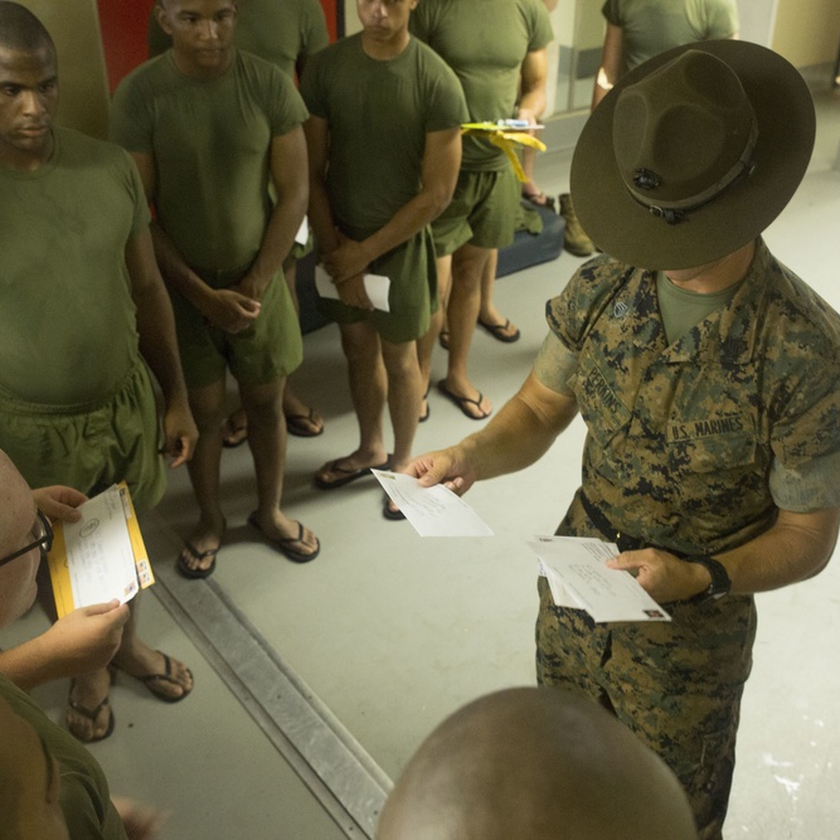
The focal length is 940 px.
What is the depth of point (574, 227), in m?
5.461
